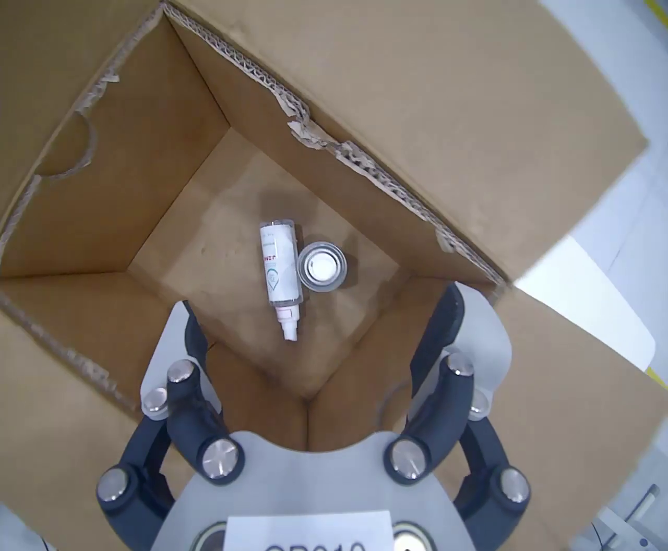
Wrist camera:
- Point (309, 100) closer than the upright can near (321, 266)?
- Yes.
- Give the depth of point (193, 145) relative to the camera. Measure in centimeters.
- 27 centimeters.
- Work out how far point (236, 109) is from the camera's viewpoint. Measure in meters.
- 0.22 meters.
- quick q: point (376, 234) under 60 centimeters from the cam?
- Yes.
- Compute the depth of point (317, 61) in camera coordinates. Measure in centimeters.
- 14 centimeters.
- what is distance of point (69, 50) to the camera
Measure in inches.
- 5 inches.
